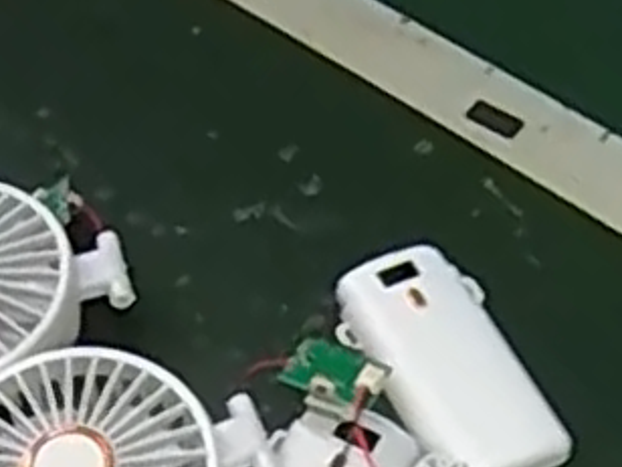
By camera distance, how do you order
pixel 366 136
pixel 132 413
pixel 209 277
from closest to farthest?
pixel 132 413, pixel 209 277, pixel 366 136

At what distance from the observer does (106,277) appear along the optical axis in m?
0.426

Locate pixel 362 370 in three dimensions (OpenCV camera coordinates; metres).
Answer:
(0.015, 0.042, 0.378)

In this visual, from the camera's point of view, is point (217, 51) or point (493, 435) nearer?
point (493, 435)

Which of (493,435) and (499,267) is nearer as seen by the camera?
(493,435)

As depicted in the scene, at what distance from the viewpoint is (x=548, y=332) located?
441 millimetres

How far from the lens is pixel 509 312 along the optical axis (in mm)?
445

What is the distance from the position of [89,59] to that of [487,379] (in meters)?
0.229

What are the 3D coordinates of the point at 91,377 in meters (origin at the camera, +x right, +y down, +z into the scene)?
(-0.069, 0.045, 0.386)

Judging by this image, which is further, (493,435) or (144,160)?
(144,160)

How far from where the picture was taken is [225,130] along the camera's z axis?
512mm

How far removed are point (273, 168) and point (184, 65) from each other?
0.072m

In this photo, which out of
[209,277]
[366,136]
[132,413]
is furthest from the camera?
[366,136]

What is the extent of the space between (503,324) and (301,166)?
10.8 cm

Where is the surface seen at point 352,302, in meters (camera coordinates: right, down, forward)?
(0.014, 0.024, 0.442)

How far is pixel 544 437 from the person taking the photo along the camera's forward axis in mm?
412

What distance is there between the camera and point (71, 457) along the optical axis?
0.358m

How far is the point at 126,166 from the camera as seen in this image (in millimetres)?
503

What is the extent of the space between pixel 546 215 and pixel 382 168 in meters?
0.065

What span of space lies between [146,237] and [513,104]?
0.160 meters

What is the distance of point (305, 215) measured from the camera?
479 mm

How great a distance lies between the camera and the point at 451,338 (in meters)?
0.427

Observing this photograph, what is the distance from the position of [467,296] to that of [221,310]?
0.088 m
